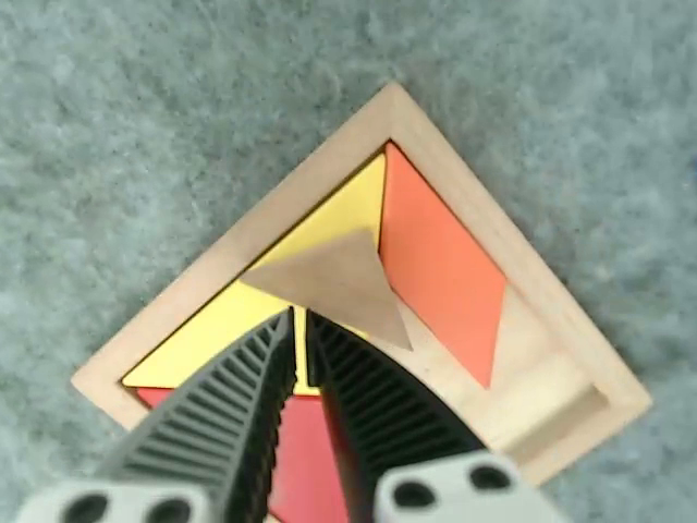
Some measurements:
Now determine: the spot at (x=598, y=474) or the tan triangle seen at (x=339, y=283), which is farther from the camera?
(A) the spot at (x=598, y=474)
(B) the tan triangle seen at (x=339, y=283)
(A)
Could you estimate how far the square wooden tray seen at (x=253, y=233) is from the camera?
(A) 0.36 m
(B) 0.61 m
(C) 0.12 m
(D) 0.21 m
(C)
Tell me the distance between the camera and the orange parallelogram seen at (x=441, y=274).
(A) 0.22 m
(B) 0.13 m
(B)
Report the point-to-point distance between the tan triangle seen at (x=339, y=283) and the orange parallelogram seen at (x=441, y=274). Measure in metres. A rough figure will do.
0.03 m
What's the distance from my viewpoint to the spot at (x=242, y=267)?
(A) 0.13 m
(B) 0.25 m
(A)
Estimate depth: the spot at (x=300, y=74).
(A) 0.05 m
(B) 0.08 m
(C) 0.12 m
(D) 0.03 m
(C)
